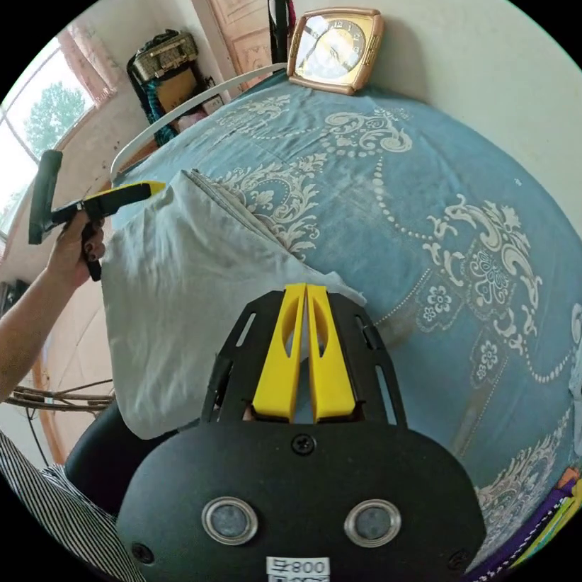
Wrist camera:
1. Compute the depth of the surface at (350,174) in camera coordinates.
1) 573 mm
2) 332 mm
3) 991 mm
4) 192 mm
2
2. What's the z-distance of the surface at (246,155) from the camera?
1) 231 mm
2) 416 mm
2
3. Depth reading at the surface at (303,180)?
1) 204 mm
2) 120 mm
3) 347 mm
3
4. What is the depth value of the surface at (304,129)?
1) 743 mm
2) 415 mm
2
